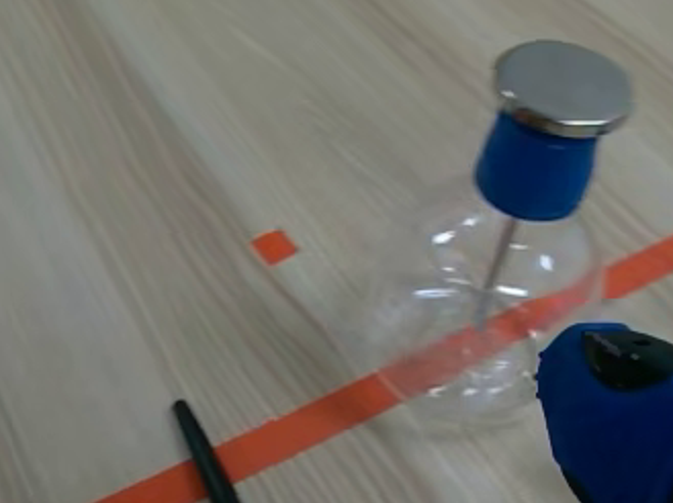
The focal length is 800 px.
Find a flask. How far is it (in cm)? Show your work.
Position in the image: (489, 268)
Endpoints: (408, 399), (619, 65)
Size in the image = sqrt((619 - 408)^2 + (399 - 65)^2) = 395 px
Physical size: about 16.1 cm
Depth = focal length * physical size / size in the image = 800 * 16.1 / 395 = 32.6 cm
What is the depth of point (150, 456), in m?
0.351
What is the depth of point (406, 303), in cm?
33.2
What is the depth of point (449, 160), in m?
0.469
